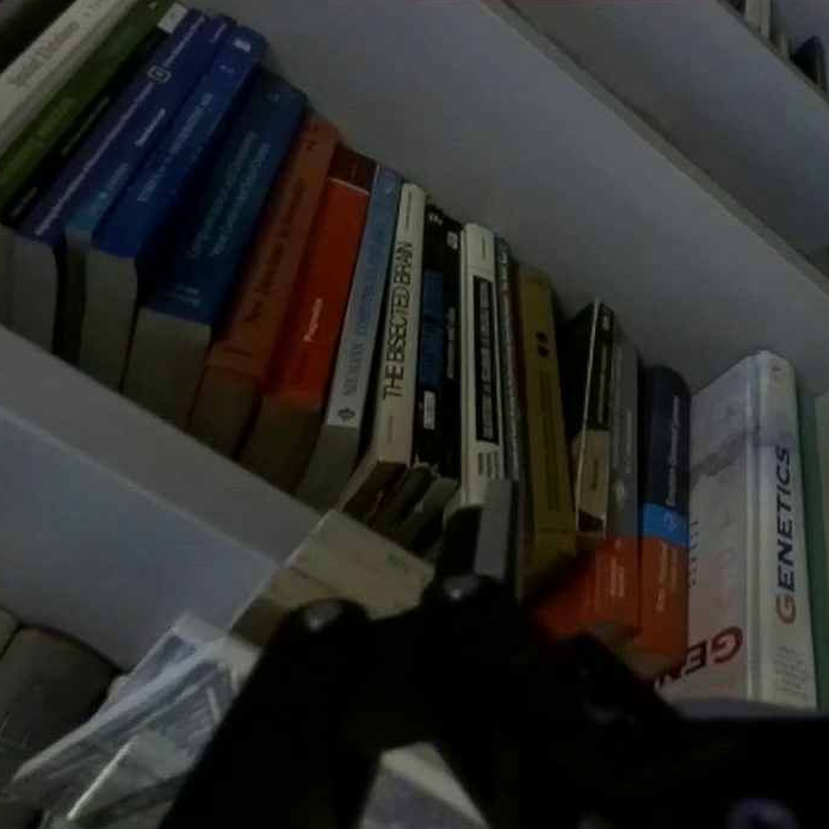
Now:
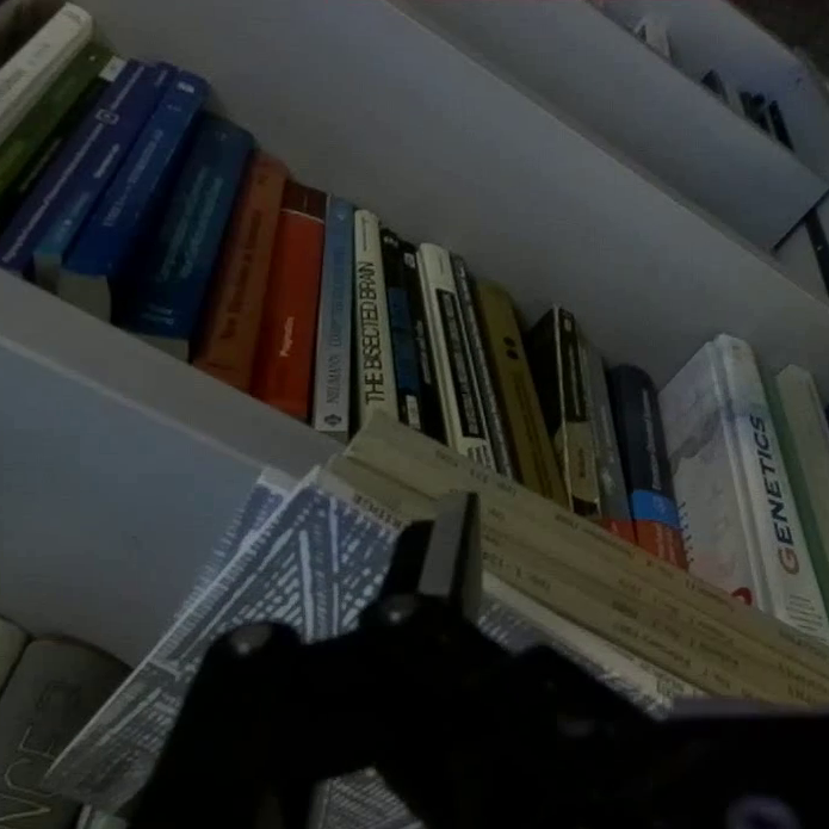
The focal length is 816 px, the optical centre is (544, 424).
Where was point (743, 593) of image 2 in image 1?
[735, 633]
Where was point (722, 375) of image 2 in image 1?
[755, 396]
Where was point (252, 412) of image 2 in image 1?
[222, 472]
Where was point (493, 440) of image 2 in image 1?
[506, 446]
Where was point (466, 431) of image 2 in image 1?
[481, 434]
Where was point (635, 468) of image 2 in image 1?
[651, 480]
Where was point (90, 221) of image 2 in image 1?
[126, 194]
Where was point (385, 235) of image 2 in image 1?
[431, 212]
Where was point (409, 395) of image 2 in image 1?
[428, 391]
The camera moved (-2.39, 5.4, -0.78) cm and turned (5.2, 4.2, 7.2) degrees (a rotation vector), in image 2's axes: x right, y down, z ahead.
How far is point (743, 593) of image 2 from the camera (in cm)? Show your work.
Same point in image 1: (735, 633)
Lens distortion: small
With the camera's turn undone = (735, 633) rotated by (-5.2, -4.2, -7.2) degrees = (707, 687)
Parallax in y = 687 − 593 = 94 px
Pixels from centre = 687 − 424 = 263 px
Depth = (focal length × move down − pixels from centre × move ahead) / parallax = (816 × 5.4 − 263 × (-0.78)) / 94 = (4406.4 − (-205.14)) / 94 = 4611.54 / 94 = 49.1 cm
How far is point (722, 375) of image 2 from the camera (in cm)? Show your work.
Same point in image 1: (755, 396)
Lens distortion: small
With the camera's turn undone = (755, 396) rotated by (-5.2, -4.2, -7.2) degrees = (692, 448)
Parallax in y = 448 − 375 = 73 px
Pixels from centre = 448 − 424 = 24 px
Depth = (focal length × move down − pixels from centre × move ahead) / parallax = (816 × 5.4 − 24 × (-0.78)) / 73 = (4406.4 − (-18.72)) / 73 = 4425.12 / 73 = 60.6 cm
